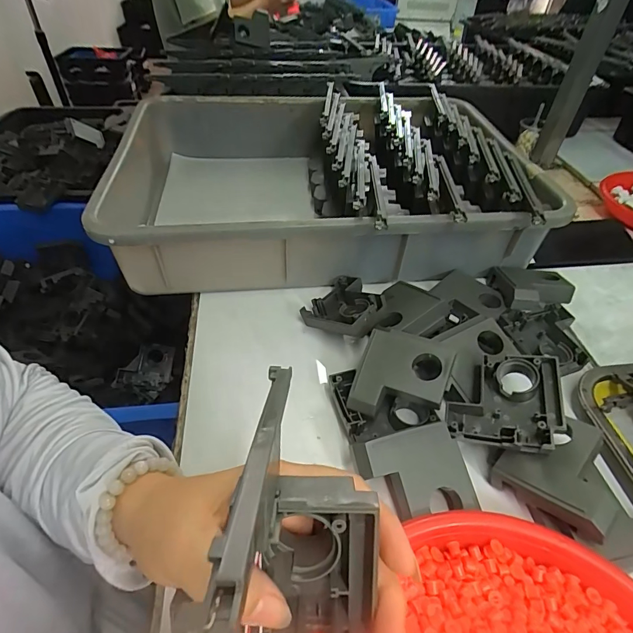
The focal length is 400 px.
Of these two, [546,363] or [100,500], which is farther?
[546,363]

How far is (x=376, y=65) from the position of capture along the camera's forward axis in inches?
29.24

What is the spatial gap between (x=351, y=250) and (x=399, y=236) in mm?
51

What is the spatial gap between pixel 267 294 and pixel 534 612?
1.162 feet

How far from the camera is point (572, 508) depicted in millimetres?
261

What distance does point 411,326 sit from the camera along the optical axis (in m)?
0.379

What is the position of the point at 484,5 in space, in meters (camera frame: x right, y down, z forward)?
(0.562, -1.040, 1.326)

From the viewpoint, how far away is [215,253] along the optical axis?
406 millimetres

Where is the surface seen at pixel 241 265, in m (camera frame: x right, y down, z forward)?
(-0.081, -0.055, 0.426)

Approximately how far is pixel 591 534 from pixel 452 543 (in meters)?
0.089

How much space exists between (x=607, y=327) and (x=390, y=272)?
247 mm

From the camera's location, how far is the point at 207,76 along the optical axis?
627 millimetres

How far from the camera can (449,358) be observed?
327mm

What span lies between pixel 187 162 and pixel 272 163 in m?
0.143

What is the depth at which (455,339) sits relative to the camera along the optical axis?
14.27 inches

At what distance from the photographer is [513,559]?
0.862 ft

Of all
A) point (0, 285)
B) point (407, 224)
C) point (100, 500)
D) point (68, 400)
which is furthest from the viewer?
point (0, 285)

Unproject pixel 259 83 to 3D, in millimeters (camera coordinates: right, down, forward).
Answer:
(-97, -397, 674)

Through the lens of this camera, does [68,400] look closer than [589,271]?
Yes

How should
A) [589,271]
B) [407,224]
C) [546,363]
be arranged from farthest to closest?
[589,271] → [407,224] → [546,363]

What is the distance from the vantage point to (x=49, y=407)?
0.279 m

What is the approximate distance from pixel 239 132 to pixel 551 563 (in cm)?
63.3

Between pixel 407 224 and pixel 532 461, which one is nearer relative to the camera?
pixel 532 461
